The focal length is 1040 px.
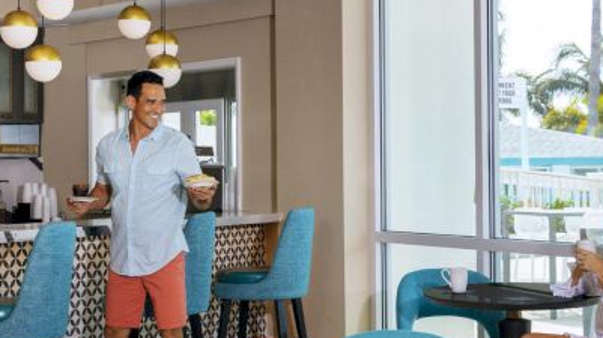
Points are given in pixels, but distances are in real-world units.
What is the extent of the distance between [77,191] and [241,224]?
3.46ft

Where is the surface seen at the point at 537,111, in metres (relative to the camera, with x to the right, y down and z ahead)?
(1.27, -0.31, 5.77)

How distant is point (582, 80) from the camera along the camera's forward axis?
18.0 ft

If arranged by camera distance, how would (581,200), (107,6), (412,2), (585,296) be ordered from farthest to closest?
(107,6)
(412,2)
(581,200)
(585,296)

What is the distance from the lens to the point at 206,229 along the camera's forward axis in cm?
536

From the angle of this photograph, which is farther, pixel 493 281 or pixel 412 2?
pixel 412 2

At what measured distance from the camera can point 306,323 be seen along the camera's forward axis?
6.81 meters

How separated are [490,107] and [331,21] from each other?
1232mm

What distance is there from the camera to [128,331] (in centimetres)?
502

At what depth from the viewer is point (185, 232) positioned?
5.40 meters

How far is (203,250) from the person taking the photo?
5.36 metres

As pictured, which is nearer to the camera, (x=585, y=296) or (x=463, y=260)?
(x=585, y=296)

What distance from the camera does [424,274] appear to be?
5.15m

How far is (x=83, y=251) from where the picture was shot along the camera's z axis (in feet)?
18.1

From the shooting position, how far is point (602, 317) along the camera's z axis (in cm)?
431

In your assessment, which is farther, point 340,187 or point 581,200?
point 340,187

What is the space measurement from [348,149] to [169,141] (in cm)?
191

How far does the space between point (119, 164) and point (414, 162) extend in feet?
7.36

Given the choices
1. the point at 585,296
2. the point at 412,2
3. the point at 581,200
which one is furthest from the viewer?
the point at 412,2

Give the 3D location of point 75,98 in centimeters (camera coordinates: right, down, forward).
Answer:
(-192, -60, 880)

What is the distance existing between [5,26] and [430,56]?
254 cm

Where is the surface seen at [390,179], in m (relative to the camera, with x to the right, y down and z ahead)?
(0.56, 0.07, 6.74)

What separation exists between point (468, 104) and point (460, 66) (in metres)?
0.24
